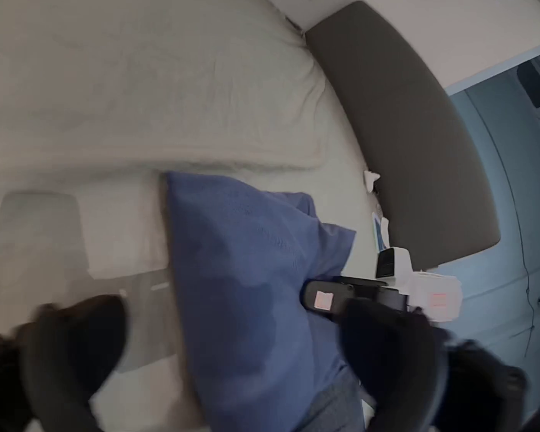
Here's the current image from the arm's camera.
[INFO] more remote of the surface at (x=177, y=40) and the surface at (x=411, y=120): The surface at (x=411, y=120)
[INFO] more distant of the surface at (x=164, y=10) / the surface at (x=267, y=68): The surface at (x=267, y=68)
[INFO] estimated 3D distance, the surface at (x=164, y=10) to the surface at (x=267, y=68): 0.227 meters
[INFO] depth of the surface at (x=331, y=41): 0.961 meters
